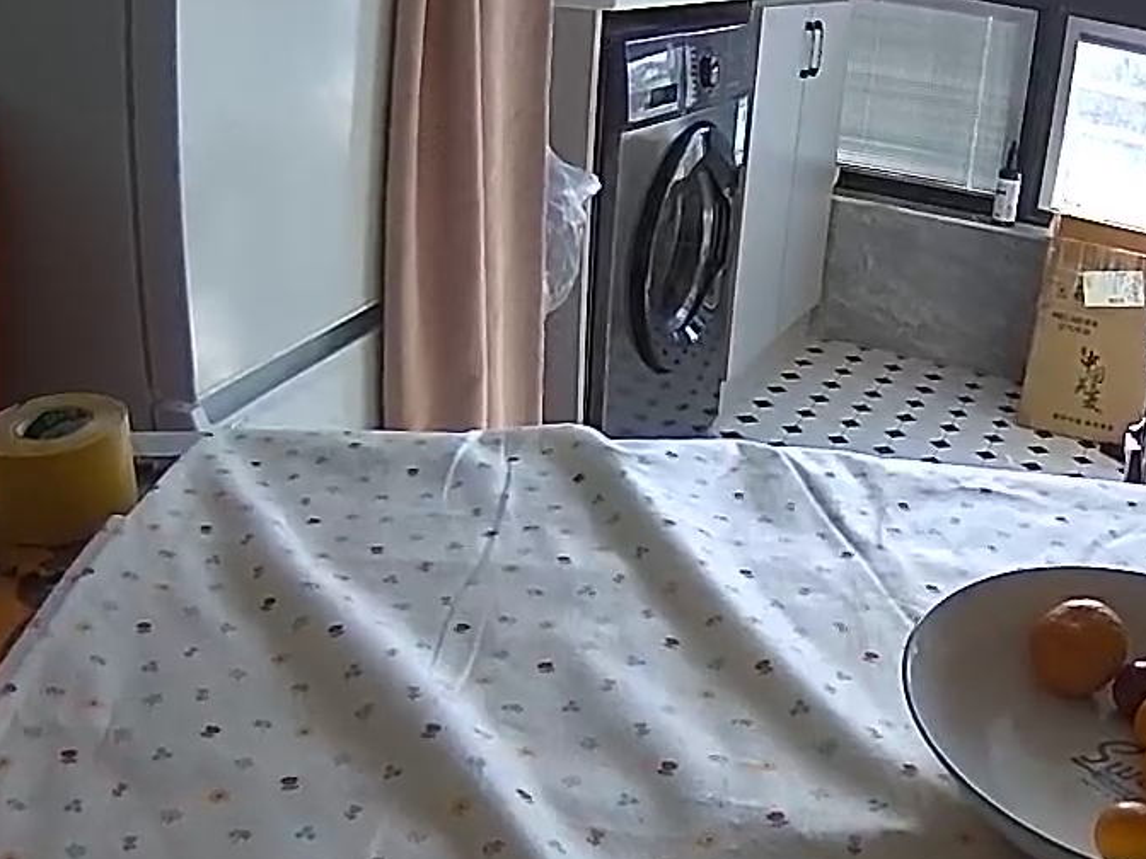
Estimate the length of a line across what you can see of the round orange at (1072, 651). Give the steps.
True size: about 4.2 cm
Edge pixels: (1040, 683), (1113, 611)
Size in the image = sqrt((1113 - 1040)^2 + (683 - 611)^2) = 103 px
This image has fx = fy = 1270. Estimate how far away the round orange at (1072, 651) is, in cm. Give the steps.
Depth = focal length * true size / size in the image = 1270 * 4.2 / 103 = 51.8 cm
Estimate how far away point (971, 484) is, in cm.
70.3
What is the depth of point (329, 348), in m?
1.27
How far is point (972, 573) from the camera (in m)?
0.62
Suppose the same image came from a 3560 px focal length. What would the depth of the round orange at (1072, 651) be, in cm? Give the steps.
Depth = focal length * true size / size in the image = 3560 * 4.2 / 103 = 145.2 cm
